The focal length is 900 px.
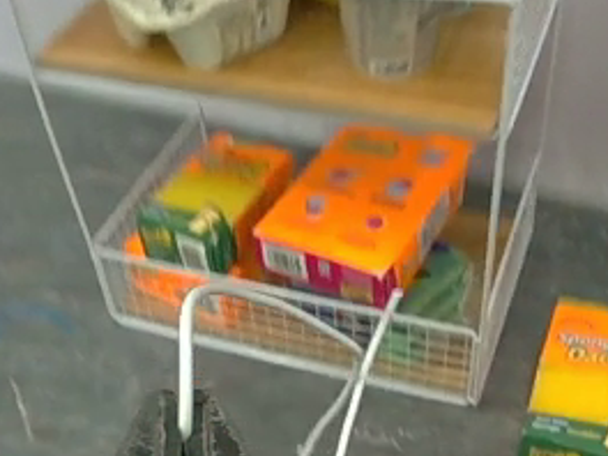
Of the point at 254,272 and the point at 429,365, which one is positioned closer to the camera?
the point at 429,365

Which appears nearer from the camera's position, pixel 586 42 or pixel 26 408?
pixel 26 408

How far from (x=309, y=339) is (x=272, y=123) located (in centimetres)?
31.0

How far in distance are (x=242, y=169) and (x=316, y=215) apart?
9.7 cm

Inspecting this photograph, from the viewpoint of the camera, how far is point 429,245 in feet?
2.16

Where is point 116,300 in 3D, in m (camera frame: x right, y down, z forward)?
(-0.158, 0.061, 0.742)

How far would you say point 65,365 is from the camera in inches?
27.62

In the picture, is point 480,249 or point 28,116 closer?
point 480,249

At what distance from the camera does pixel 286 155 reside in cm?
72.3

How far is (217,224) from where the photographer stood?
662 millimetres

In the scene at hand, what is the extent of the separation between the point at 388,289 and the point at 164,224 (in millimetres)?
175

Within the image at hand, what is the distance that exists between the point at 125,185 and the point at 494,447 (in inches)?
17.19

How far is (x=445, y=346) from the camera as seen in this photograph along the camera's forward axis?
62.3cm

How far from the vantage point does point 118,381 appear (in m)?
0.69

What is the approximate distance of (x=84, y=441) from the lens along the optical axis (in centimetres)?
64.5

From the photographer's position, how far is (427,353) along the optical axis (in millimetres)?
639

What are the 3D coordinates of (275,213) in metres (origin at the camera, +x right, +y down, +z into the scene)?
(-0.022, -0.010, 0.649)
